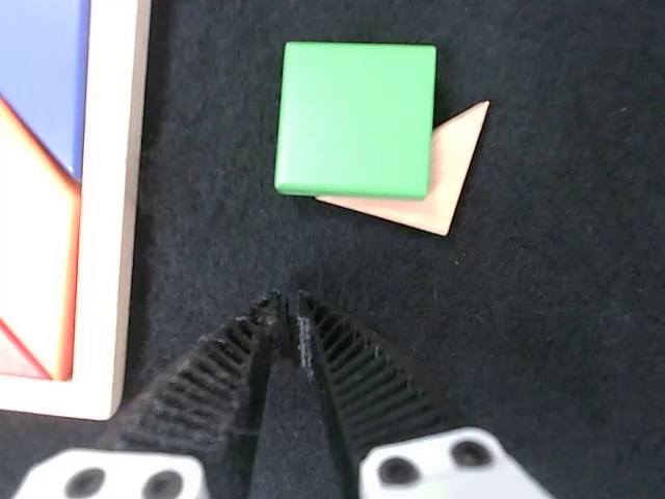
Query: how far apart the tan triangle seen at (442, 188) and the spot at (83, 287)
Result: 9.4 cm
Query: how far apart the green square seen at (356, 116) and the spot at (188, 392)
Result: 6.8 cm
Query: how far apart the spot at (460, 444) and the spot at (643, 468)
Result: 10.6 cm
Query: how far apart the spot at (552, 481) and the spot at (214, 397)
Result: 11.2 cm
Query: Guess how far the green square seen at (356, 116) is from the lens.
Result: 10.7 cm
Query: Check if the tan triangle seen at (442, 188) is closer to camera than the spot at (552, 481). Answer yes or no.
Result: yes
